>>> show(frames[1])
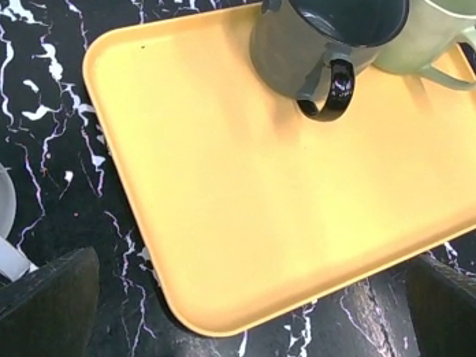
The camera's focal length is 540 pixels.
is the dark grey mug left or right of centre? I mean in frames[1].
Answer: right
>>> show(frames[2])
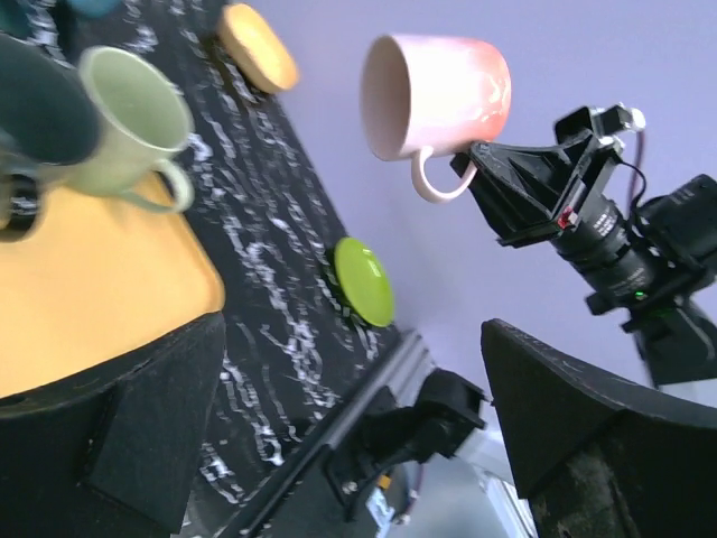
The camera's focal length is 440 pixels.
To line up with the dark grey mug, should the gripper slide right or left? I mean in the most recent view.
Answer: left
